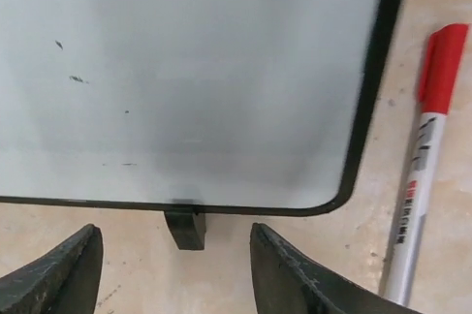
Alignment check: must the marker located at (445,45) move left or right in the picture to be in line with the fixed gripper? Answer: left
Imagine someone sliding the marker located at (445,45) over to the whiteboard located at (94,70). Right or left, in the image? Answer: left
